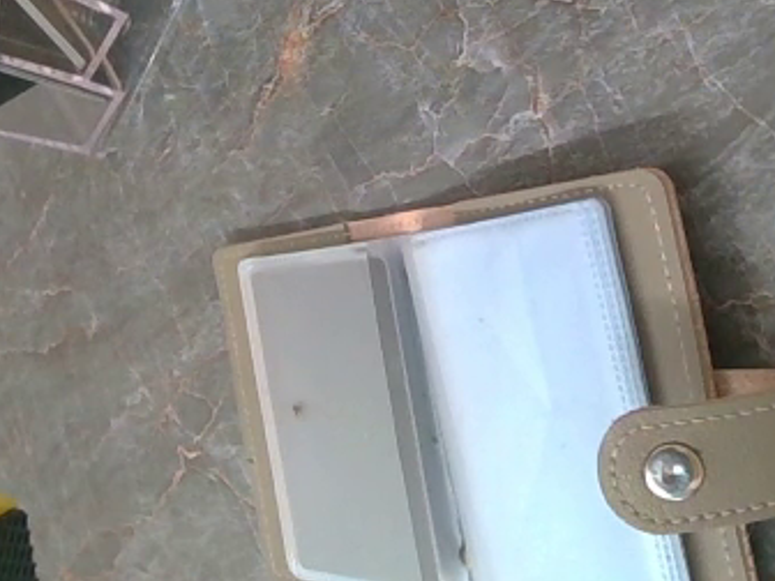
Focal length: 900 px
[request] From the wrist camera view, is the card holder located at [741, 427] on the gripper's left side?
[reply] Nope
[request] Does the TCP fall short of the card holder located at [741, 427] after 7 cm along its heading?
[reply] Nope
